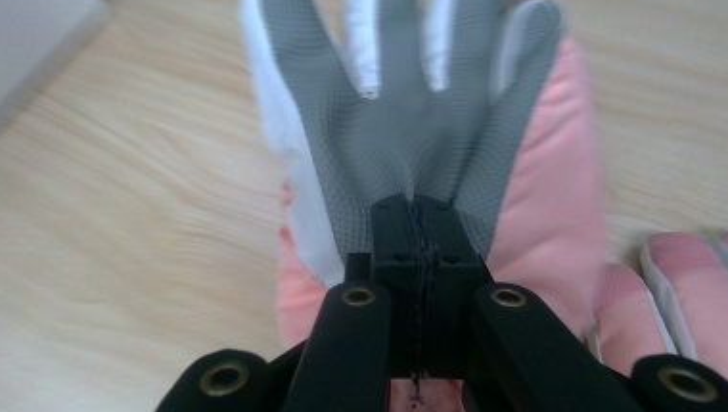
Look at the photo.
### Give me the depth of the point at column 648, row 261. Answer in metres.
Looks like 0.173 m.

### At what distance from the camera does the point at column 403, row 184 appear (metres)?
0.141 m or so.

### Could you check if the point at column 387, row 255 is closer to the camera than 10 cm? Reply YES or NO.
YES

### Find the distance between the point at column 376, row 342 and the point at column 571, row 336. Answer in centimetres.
Somewhere around 3.0 cm.

